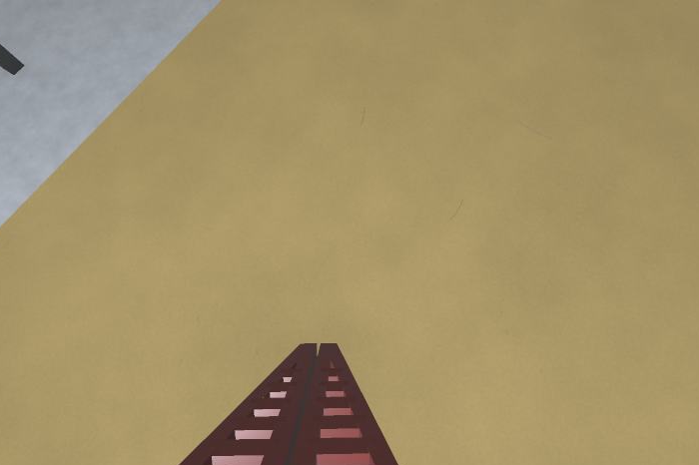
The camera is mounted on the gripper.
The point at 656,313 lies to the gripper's right.
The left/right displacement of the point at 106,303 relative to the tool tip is 70 mm to the left.
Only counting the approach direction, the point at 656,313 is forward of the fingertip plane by 13 mm.
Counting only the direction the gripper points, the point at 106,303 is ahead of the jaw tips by 23 mm.
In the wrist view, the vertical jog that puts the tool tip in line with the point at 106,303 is 9 mm up.
